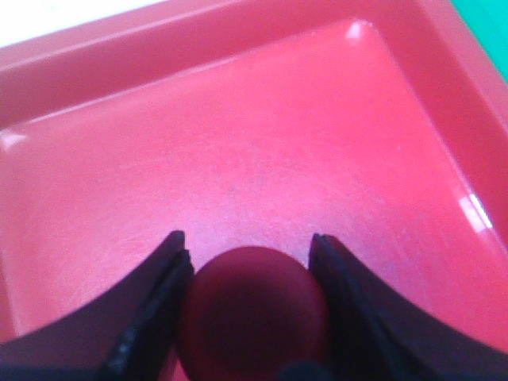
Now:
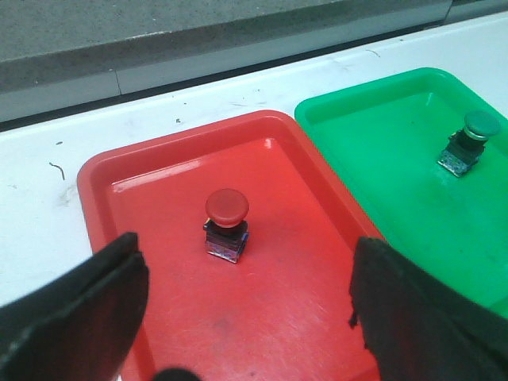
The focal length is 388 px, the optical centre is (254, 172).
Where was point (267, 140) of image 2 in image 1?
[355, 25]
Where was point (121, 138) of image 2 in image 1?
[28, 12]
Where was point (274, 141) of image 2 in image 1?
[370, 29]
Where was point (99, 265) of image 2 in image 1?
on the gripper
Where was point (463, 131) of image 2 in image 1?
out of view
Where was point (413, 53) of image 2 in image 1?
out of view
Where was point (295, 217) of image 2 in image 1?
[421, 235]
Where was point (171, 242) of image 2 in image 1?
hidden
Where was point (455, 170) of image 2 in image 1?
out of view
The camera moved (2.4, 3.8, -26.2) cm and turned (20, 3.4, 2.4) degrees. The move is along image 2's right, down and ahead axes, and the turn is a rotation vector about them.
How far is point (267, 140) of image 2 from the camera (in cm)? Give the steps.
Same point in image 1: (355, 25)
Lens distortion: small
Without the rotation = (355, 25) rotated by (-20, -3.4, -2.4) degrees = (322, 165)
Shift in x = 322 - 267 = 55 px
Pixels from centre = 322 - 254 = 68 px
Depth = (focal length * move right - pixels from centre * move ahead) / shift = (388 * 2.4 - 68 * (-26.2)) / 55 = (931.2 - (-1781.6)) / 55 = 2712.8 / 55 = 49.3 cm
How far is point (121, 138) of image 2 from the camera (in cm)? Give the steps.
Same point in image 1: (28, 12)
Lens distortion: small
Without the rotation = (28, 12) rotated by (-20, -3.4, -2.4) degrees = (10, 162)
Shift in x = 10 - 121 = -111 px
Pixels from centre = 10 - 254 = -244 px
Depth = (focal length * move right - pixels from centre * move ahead) / shift = (388 * 2.4 - (-244) * (-26.2)) / (-111) = (931.2 - 6392.8) / (-111) = -5461.6 / (-111) = 49.2 cm
